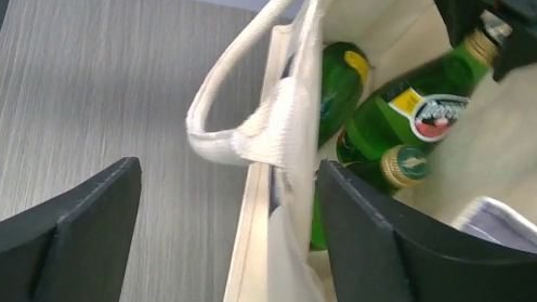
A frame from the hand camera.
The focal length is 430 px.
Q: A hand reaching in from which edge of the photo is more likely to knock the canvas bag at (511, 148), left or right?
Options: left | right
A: right
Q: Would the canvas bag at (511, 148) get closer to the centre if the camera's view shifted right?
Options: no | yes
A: yes
